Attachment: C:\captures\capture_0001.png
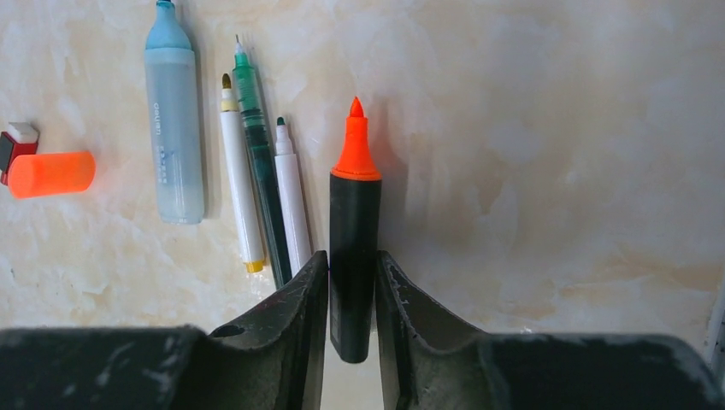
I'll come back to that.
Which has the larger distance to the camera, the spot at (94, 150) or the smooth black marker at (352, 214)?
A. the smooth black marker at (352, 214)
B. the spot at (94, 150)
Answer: B. the spot at (94, 150)
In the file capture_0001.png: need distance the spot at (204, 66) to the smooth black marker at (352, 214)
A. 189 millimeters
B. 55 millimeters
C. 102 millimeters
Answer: C. 102 millimeters
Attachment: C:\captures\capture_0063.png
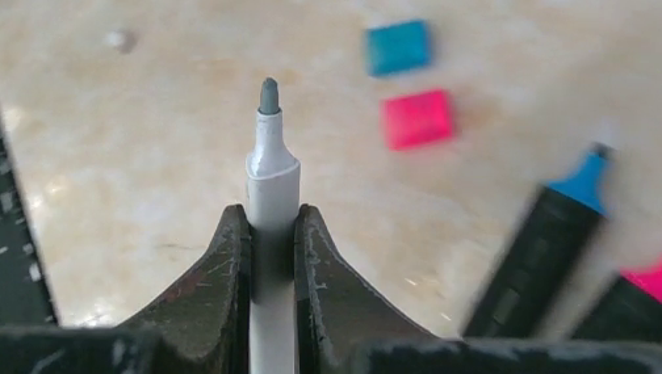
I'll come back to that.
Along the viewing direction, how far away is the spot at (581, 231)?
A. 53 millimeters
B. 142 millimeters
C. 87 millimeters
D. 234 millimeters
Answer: D. 234 millimeters
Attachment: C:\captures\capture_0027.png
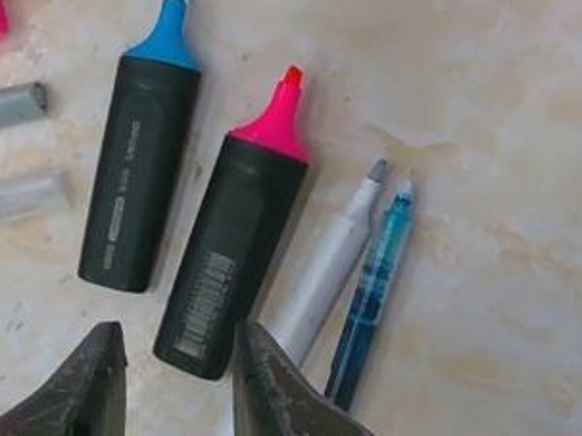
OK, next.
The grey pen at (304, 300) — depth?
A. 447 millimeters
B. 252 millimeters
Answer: B. 252 millimeters
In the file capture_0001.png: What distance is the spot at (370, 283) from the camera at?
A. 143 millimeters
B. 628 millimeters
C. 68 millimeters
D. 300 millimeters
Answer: A. 143 millimeters
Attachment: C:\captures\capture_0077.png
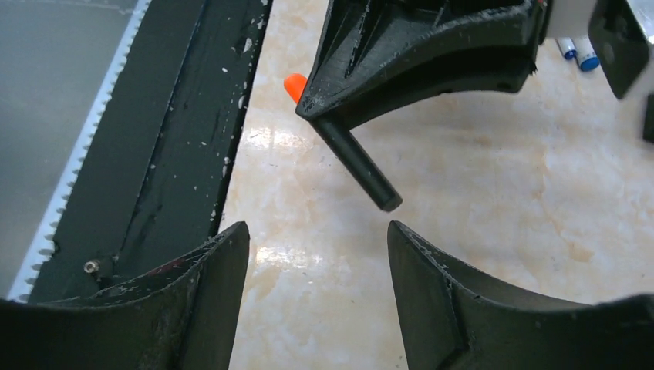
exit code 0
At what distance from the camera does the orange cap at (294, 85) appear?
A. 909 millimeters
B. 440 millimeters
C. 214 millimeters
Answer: C. 214 millimeters
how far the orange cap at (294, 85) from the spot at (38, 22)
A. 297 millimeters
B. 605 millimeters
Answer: A. 297 millimeters
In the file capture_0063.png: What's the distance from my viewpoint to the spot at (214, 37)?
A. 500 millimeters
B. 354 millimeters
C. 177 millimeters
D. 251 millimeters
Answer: B. 354 millimeters
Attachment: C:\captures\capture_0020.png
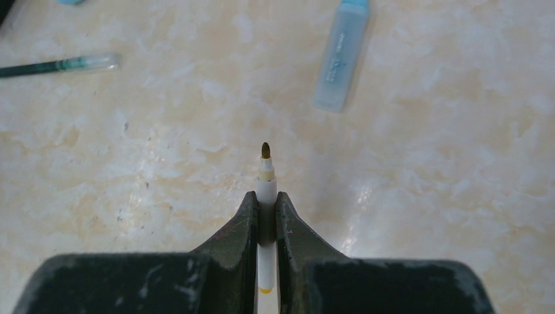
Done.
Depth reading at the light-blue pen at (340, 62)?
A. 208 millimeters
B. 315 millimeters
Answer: A. 208 millimeters
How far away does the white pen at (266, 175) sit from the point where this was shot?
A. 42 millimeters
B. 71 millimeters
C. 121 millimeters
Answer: C. 121 millimeters
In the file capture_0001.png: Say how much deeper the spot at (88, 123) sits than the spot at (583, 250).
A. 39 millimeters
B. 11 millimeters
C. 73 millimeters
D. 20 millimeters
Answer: C. 73 millimeters
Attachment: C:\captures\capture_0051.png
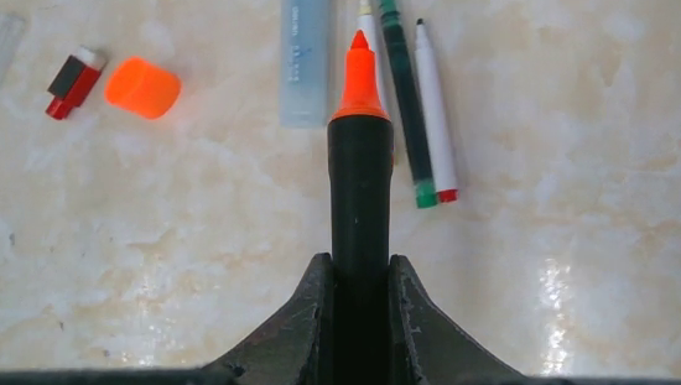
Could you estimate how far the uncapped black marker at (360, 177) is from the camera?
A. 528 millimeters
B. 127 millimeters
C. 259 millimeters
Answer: B. 127 millimeters
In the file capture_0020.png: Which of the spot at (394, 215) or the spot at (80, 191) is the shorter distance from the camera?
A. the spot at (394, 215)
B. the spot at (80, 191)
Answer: A. the spot at (394, 215)
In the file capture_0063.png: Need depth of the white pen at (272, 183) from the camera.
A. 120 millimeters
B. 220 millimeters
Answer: A. 120 millimeters
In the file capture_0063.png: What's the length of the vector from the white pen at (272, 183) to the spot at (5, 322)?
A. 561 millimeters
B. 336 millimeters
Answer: B. 336 millimeters
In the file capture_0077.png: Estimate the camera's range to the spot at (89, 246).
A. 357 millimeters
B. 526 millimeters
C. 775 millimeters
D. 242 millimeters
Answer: D. 242 millimeters
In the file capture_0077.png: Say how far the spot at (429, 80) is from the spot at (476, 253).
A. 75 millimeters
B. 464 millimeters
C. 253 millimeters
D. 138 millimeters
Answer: D. 138 millimeters
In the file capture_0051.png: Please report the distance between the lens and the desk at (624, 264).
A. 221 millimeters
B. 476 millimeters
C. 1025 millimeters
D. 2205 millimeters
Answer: A. 221 millimeters
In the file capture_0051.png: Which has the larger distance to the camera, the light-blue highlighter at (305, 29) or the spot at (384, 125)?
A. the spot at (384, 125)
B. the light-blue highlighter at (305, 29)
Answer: B. the light-blue highlighter at (305, 29)
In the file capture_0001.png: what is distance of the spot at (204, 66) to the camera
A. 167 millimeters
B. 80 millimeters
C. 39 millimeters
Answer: A. 167 millimeters
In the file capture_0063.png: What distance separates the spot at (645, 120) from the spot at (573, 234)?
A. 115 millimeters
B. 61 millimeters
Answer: B. 61 millimeters
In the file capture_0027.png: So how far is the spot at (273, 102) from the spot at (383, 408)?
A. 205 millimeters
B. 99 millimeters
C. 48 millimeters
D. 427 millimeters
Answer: B. 99 millimeters
